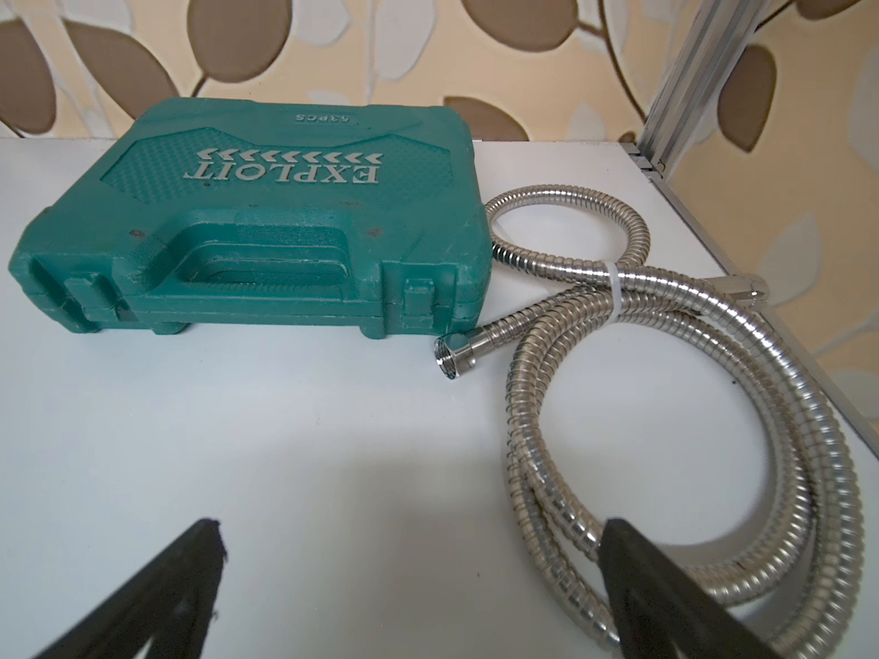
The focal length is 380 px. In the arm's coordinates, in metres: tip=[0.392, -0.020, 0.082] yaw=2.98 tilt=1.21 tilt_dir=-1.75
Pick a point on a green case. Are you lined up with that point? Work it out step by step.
Green case: at (272, 233)
Spot straight below the gripper: (402, 603)
Offset right in the image ≈ -0.079 m
Offset up in the image ≈ 0.158 m
Image right, in the arm's axes = (cos(yaw), sin(yaw)) = (cos(2.98), sin(2.98)) = (-0.987, 0.161)
Image up, in the arm's axes = (-sin(yaw), cos(yaw)) = (-0.161, -0.987)
Move = offset right × image right + offset up × image up = -0.079 × (-0.987, 0.161) + 0.158 × (-0.161, -0.987) = (0.053, -0.169) m
Target = tip + move = (0.392, -0.020) + (0.053, -0.169) = (0.445, -0.189) m
Distance to move = √(0.053² + (-0.169)²) = 0.177 m
Lined up (within 0.02 m)? 0.177 ≥ 0.02, so no
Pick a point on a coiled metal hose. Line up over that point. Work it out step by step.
Coiled metal hose: at (681, 326)
Spot straight below the gripper: (402, 603)
Offset right in the image ≈ 0.171 m
Offset up in the image ≈ 0.134 m
Image right, in the arm's axes = (cos(yaw), sin(yaw)) = (cos(2.98), sin(2.98)) = (-0.987, 0.161)
Image up, in the arm's axes = (-sin(yaw), cos(yaw)) = (-0.161, -0.987)
Move = offset right × image right + offset up × image up = 0.171 × (-0.987, 0.161) + 0.134 × (-0.161, -0.987) = (-0.190, -0.105) m
Target = tip + move = (0.392, -0.020) + (-0.190, -0.105) = (0.202, -0.125) m
Distance to move = √((-0.190)² + (-0.105)²) = 0.217 m
Lined up already (within 0.02 m)? 0.217 ≥ 0.02, so no
